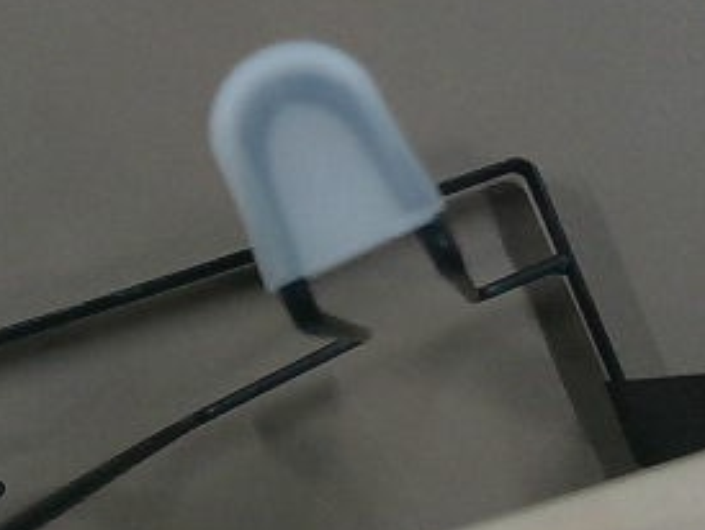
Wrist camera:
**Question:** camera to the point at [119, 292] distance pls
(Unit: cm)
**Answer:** About 28.7 cm from the camera.

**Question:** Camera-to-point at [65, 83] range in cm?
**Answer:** About 30.1 cm.

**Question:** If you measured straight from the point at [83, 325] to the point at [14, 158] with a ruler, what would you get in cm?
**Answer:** About 4.6 cm, straight-line.

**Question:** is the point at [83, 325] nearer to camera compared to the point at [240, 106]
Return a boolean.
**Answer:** False

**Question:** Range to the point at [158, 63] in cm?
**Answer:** I'd estimate 30.1 cm.

